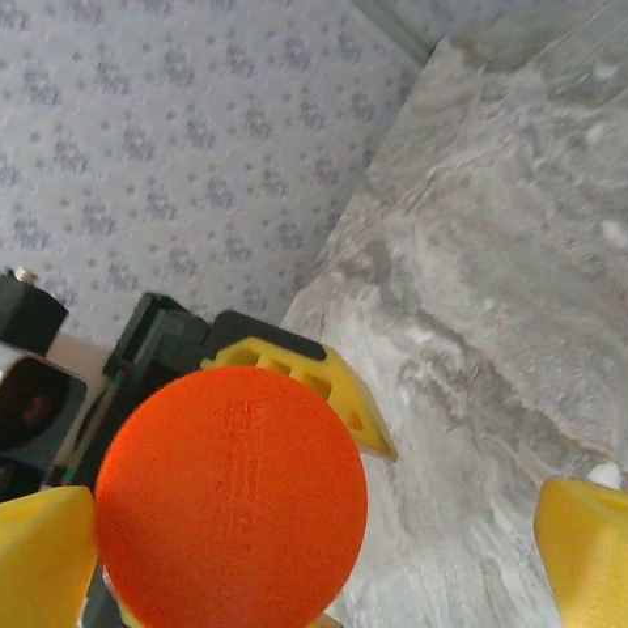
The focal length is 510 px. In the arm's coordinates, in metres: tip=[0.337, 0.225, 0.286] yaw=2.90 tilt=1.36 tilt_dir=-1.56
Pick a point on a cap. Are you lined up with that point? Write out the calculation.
Cap: pixel (233, 497)
Going straight down, the gripper lands at: (317, 508)
Gap right in the image ~ -0.007 m
Gap up in the image ~ 0.000 m
Image right, in the arm's axes = (cos(yaw), sin(yaw)) = (cos(2.90), sin(2.90)) = (-0.971, 0.239)
Image up, in the arm's axes = (-sin(yaw), cos(yaw)) = (-0.239, -0.971)
Move = gap right * image right + gap up * image up = -0.007 * (-0.971, 0.239) + 0.000 * (-0.239, -0.971) = (0.007, -0.002) m
Goal = tip + move = (0.337, 0.225) + (0.007, -0.002) = (0.344, 0.223) m
Distance to move = sqrt(0.007**2 + (-0.002)**2) = 0.007 m
Lined up (within 0.02 m)? 0.007 < 0.02, so yes
